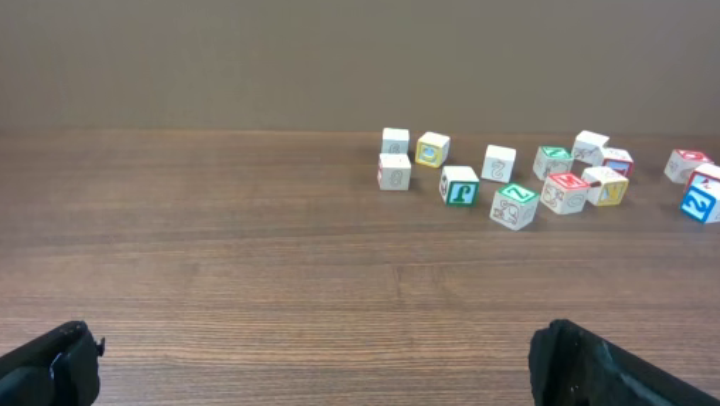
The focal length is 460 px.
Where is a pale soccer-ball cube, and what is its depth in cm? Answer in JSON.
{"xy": [394, 166], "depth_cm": 47.6}
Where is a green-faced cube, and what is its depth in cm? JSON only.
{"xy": [457, 175], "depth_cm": 46.1}
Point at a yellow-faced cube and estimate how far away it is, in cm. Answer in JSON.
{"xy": [431, 152], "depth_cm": 53.2}
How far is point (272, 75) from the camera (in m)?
0.590
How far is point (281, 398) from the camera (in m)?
0.271
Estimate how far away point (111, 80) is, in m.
0.588
